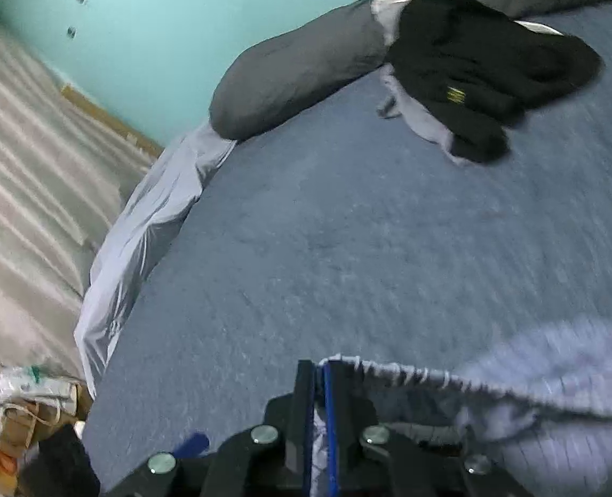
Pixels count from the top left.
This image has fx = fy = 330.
Prompt: The spot at pixel column 384, row 295 closer than the spot at pixel column 558, row 427? Write 1 for yes and 0 for no.
Response: 0

Prompt: Give me the range from the camera to the spot at pixel column 280, row 241.
Response: 55.5 cm

Prompt: How far into the scene is the spot at pixel column 238, row 369, counting from the camera?
Response: 42.4 cm

Prompt: In terms of distance from the camera, does the spot at pixel column 378, row 211 exceed the spot at pixel column 471, row 229? Write 1 for yes and 0 for no.
Response: 1

Prompt: Estimate depth: the spot at pixel column 379, row 312.
Response: 33.0 cm

Prompt: Estimate, in the real 3D scene, the distance from the spot at pixel column 238, row 369 to the spot at pixel column 558, row 427.
Response: 38.8 cm

Prompt: I need the actual distance from the spot at pixel column 384, row 295 to the spot at pixel column 379, row 312, not the on-screen one.
Response: 2.1 cm

